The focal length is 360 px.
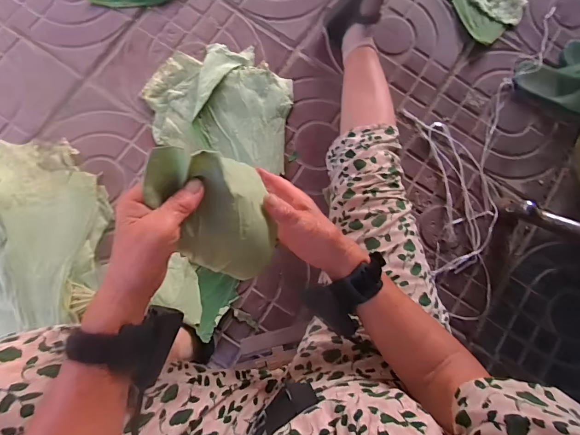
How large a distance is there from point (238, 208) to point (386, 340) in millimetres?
226

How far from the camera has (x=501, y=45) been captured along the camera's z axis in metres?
0.74

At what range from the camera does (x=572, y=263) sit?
73.0 cm

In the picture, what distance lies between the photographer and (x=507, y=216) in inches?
26.85

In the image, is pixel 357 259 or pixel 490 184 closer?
pixel 357 259

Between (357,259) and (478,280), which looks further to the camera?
(478,280)

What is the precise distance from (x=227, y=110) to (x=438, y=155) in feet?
1.46

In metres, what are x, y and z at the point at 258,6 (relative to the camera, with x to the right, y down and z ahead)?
(-0.067, -0.460, 0.742)

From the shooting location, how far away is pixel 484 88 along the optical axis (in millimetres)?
737

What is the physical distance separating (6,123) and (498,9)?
1070 mm

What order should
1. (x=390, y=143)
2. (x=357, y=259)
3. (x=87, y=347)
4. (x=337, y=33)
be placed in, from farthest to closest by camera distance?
(x=337, y=33), (x=390, y=143), (x=357, y=259), (x=87, y=347)

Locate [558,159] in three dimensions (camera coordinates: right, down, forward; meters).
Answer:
(0.571, -0.124, 0.729)

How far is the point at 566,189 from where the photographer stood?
0.70 metres

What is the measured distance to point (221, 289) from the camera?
67.7cm

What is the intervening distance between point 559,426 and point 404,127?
59.9cm

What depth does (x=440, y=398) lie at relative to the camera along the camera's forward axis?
374 mm

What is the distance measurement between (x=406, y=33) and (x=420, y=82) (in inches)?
4.62

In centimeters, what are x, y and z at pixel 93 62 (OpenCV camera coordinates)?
(-39.7, -31.6, 71.3)

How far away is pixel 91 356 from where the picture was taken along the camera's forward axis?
289 millimetres

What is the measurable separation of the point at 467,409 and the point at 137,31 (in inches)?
32.81

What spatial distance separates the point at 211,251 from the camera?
370 millimetres

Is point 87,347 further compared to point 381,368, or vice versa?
point 381,368

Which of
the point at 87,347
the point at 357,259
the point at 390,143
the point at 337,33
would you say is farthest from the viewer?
the point at 337,33
